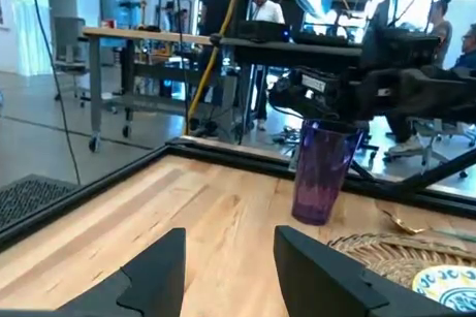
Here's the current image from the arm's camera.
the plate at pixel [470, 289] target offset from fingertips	Right 311 millimetres; down 197 millimetres; forward 234 millimetres.
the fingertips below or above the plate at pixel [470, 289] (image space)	Above.
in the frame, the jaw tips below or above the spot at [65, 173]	Below.
